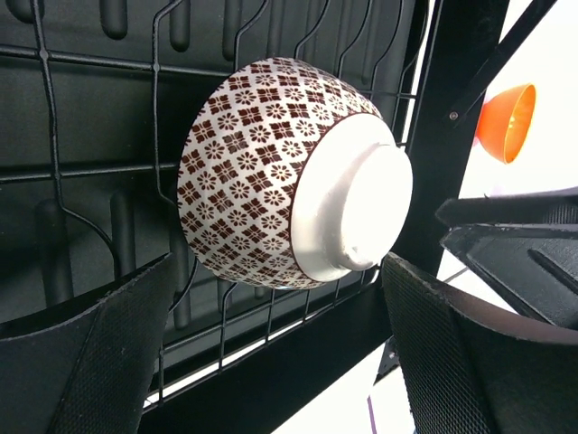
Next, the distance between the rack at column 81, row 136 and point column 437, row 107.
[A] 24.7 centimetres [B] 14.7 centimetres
A
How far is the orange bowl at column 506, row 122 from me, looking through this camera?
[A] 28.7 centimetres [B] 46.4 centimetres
B
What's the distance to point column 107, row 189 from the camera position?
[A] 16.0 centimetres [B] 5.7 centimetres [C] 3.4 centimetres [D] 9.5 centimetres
A
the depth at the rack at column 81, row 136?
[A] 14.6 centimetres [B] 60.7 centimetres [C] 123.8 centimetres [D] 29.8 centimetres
A
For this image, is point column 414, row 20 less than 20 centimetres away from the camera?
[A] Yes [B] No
B
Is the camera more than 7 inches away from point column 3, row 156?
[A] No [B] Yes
A
